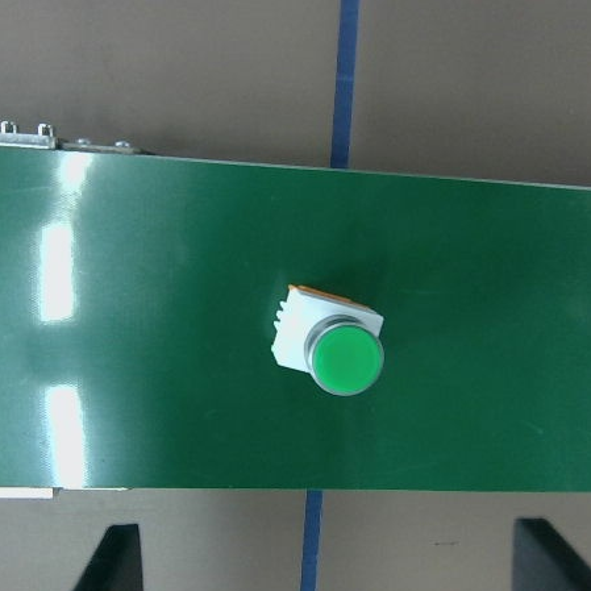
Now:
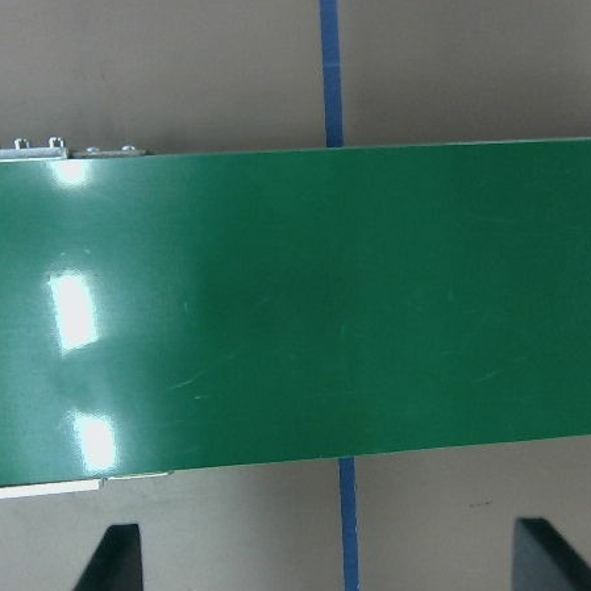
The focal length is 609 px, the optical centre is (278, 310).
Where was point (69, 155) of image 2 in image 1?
[57, 146]
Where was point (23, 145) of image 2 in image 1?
[9, 129]
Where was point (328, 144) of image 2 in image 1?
[332, 164]
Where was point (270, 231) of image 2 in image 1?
[265, 247]
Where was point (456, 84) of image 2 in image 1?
[470, 115]
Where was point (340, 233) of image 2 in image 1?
[337, 258]
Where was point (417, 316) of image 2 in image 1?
[407, 352]
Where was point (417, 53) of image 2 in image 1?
[435, 78]
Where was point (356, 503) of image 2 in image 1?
[320, 530]
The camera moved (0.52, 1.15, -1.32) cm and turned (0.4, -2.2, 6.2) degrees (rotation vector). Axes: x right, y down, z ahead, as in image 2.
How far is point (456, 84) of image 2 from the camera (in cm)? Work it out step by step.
Same point in image 1: (470, 115)
Lens distortion: small
Without the rotation = (470, 115) rotated by (-0.4, 2.2, -6.2) degrees = (473, 96)
Parallax in x = 473 - 456 = 17 px
Pixels from centre = 473 - 278 = 195 px
Depth = (focal length × move right - pixels from centre × move ahead) / parallax = (609 × 0.52 - 195 × (-1.32)) / 17 = (316.68 - (-257.4)) / 17 = 574.08 / 17 = 33.8 cm
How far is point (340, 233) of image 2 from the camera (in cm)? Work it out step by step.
Same point in image 1: (337, 258)
Lens distortion: small
Without the rotation = (337, 258) rotated by (-0.4, 2.2, -6.2) degrees = (355, 255)
Parallax in y = 255 - 233 = 22 px
Pixels from centre = 255 - 310 = -55 px
Depth = (focal length × move down - pixels from centre × move ahead) / parallax = (609 × 1.15 - (-55) × (-1.32)) / 22 = (700.35 - 72.6) / 22 = 627.75 / 22 = 28.5 cm
